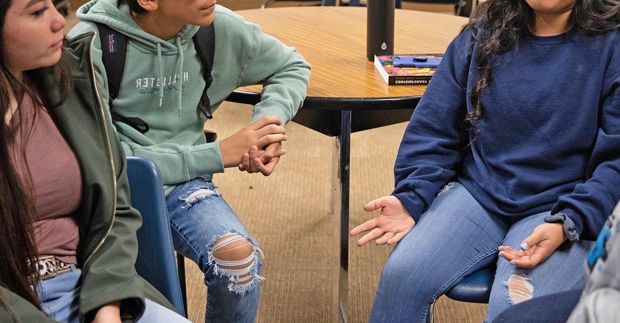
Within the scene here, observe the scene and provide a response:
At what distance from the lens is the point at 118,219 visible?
138 centimetres

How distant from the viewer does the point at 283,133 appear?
176 cm

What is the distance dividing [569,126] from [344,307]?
82 cm

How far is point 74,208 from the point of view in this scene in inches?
53.5

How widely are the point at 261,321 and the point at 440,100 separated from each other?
926 mm

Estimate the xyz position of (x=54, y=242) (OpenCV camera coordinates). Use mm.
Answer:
(-422, 134, 1331)

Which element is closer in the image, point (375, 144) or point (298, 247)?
point (298, 247)

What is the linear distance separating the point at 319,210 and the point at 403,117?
3.19ft

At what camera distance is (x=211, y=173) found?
1.75m

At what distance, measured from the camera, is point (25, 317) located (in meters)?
1.18

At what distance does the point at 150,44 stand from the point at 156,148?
228 mm

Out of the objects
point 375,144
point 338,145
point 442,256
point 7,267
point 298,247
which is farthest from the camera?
point 375,144

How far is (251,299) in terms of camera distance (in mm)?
1645

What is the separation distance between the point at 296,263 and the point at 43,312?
1373mm

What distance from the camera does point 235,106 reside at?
13.3ft

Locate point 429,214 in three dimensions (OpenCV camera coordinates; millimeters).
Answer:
(250, 111, 1615)

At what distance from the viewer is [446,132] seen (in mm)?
1680

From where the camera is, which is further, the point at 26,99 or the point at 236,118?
the point at 236,118

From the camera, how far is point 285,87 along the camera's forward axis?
1.79 meters

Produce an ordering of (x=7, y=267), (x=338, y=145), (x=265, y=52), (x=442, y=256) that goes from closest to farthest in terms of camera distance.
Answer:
(x=7, y=267), (x=442, y=256), (x=265, y=52), (x=338, y=145)

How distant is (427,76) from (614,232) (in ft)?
3.42

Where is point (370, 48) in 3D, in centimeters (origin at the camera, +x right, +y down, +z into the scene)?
(17, -31, 212)

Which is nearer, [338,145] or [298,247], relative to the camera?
[338,145]
